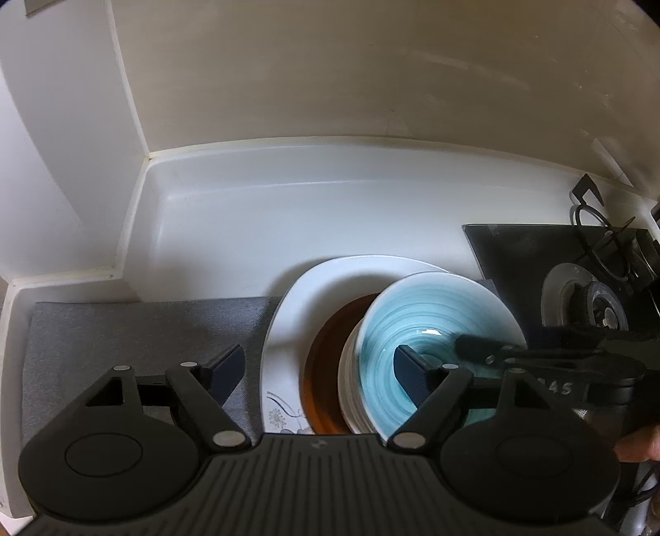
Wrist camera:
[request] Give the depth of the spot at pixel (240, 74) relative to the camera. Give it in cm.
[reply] 23.2
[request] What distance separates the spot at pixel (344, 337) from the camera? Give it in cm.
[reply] 23.2
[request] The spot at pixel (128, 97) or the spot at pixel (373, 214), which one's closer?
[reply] spot at pixel (128, 97)
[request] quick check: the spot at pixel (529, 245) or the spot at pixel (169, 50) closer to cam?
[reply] spot at pixel (169, 50)
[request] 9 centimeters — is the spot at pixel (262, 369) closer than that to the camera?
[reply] no
